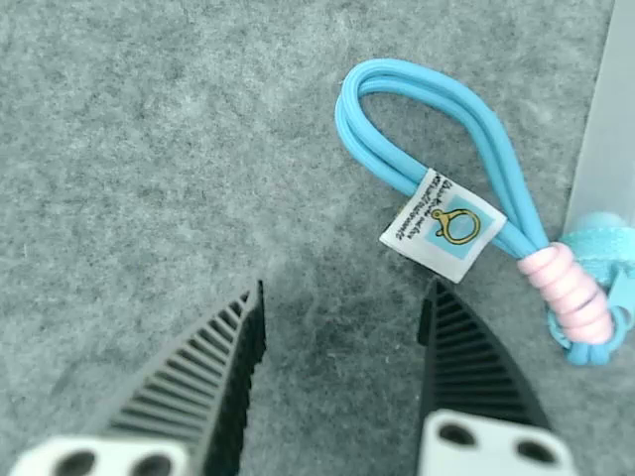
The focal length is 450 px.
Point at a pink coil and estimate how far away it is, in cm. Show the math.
Position in the image: (571, 293)
Edges: (540, 249), (605, 342)
Span in the image = √((605 - 540)² + (342 - 249)²) = 113 px
True span ≈ 3.4 cm
Depth = focal length × true span / span in the image = 450 × 3.4 / 113 = 13.5 cm
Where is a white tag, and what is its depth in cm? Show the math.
Position in the image: (446, 223)
Edges: (419, 261), (470, 191)
Span in the image = √((470 - 419)² + (261 - 191)²) = 87 px
True span ≈ 2.6 cm
Depth = focal length × true span / span in the image = 450 × 2.6 / 87 = 13.4 cm
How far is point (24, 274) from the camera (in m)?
0.141
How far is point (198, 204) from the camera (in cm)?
14.6
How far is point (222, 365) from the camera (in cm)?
9.6
